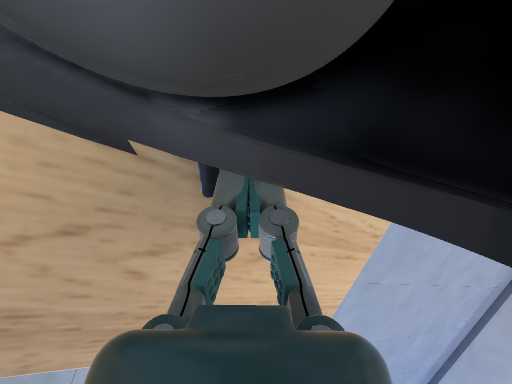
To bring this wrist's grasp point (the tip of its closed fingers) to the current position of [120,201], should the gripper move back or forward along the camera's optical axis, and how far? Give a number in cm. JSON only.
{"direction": "forward", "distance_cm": 3.1}

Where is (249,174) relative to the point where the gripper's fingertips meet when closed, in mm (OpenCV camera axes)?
(2, 3, -99)

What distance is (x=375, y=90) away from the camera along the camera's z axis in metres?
0.062

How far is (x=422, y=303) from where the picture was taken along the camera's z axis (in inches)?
101.74

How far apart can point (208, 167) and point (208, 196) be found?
1.6 centimetres

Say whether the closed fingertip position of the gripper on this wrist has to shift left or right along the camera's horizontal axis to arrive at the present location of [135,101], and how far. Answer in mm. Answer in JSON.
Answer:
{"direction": "left", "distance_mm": 21}

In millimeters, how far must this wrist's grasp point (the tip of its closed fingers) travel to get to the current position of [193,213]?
65

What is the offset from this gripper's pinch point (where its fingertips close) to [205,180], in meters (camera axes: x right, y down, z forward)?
(-0.019, -0.001, 0.009)

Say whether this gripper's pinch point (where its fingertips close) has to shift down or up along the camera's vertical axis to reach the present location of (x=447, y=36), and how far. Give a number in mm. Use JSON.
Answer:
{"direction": "up", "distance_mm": 31}

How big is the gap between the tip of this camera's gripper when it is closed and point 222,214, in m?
0.029

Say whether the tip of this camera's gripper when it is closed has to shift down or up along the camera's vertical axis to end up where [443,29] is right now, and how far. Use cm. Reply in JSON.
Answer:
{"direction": "up", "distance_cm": 3.4}

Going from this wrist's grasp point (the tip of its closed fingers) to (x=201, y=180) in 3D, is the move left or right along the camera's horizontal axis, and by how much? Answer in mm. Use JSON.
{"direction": "left", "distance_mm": 21}

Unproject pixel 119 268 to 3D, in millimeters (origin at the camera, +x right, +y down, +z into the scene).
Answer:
(-77, 43, 168)

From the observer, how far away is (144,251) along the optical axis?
0.170 meters

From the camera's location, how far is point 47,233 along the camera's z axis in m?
0.142

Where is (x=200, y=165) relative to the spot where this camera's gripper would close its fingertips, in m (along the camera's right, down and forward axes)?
(-0.021, -0.007, 0.004)

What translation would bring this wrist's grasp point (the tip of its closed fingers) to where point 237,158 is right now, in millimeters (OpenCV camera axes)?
(1, 1, -94)

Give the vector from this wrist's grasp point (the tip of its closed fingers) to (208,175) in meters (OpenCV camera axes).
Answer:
(-0.018, -0.003, 0.007)
